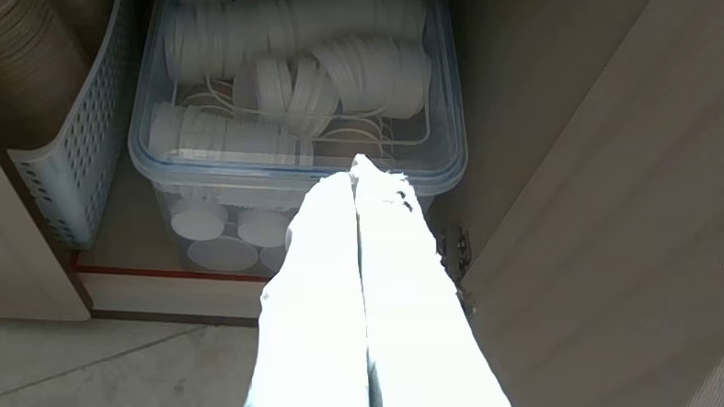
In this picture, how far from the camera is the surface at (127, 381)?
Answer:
68.2 cm
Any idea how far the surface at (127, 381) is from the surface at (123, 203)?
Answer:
21.7 cm
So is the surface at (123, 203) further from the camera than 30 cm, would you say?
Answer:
yep
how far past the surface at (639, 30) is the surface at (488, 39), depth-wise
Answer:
23.8 cm
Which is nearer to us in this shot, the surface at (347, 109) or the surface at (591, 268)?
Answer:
the surface at (591, 268)
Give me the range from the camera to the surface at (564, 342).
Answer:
41.1 cm
